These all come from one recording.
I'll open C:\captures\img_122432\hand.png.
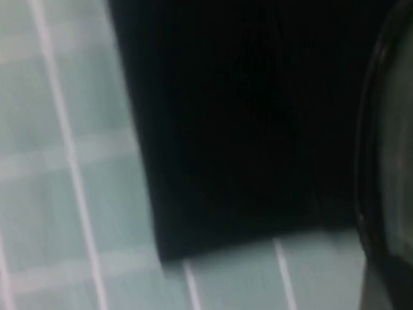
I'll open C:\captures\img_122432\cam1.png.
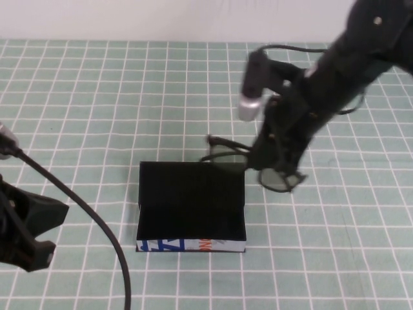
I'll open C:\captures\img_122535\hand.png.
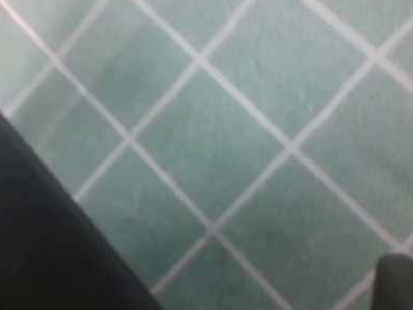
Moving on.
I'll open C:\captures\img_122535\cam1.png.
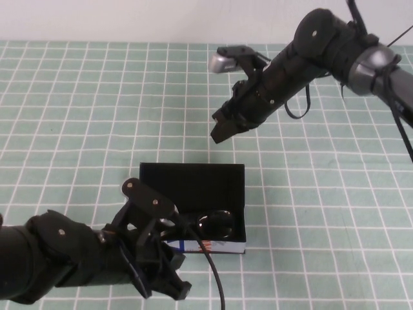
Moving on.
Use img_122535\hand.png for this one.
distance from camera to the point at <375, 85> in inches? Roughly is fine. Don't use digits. ten inches
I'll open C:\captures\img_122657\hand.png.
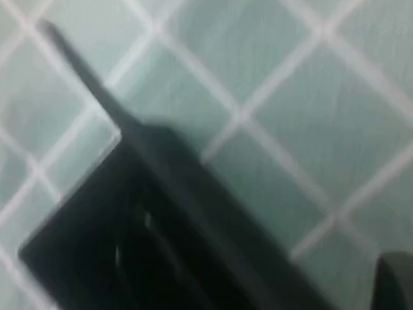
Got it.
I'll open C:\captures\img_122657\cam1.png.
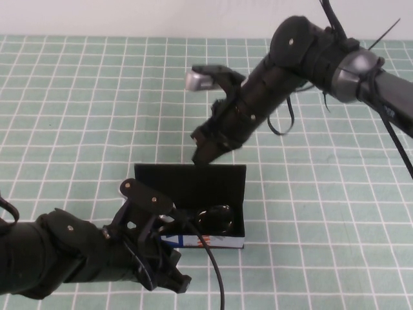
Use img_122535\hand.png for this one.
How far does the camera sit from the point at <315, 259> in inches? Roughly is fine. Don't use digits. nine inches
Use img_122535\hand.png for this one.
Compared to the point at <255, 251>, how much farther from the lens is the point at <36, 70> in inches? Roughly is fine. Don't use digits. two inches
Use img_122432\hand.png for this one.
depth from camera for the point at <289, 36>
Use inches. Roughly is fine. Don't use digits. eleven inches
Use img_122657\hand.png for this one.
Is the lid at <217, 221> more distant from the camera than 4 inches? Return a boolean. true
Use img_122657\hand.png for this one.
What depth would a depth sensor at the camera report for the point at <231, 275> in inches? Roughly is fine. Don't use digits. eight inches
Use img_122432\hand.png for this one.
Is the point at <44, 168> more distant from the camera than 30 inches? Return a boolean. false
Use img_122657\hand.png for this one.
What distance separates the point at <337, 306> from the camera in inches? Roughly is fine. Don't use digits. nine inches
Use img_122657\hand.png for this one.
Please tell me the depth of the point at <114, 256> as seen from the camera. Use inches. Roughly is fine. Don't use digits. nine inches
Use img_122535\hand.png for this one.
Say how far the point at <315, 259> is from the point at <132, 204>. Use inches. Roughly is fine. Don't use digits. three inches
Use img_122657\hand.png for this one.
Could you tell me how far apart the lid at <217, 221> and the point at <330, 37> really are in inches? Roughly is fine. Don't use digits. three inches
